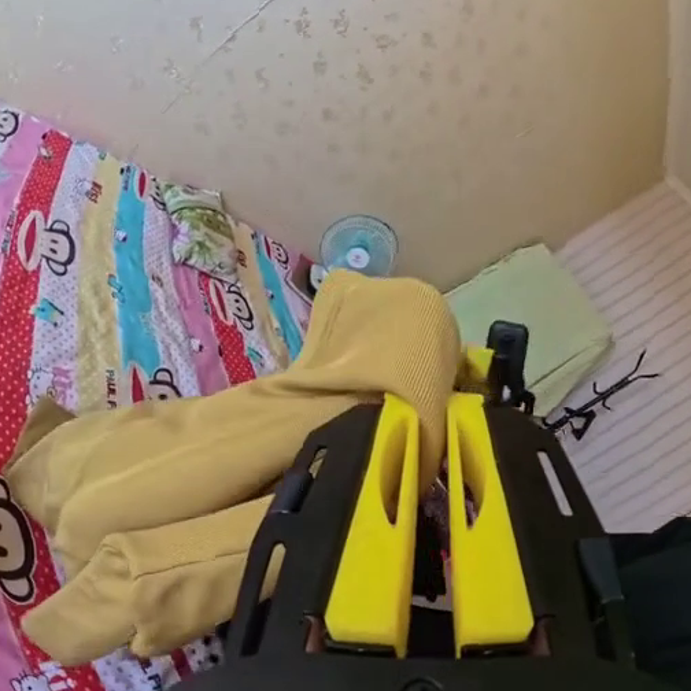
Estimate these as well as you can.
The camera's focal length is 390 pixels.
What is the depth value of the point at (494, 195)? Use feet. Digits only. 5.8
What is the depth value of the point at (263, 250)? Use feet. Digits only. 4.8
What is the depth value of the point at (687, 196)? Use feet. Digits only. 6.0
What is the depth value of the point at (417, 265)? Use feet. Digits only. 6.7
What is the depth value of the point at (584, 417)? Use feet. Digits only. 6.1
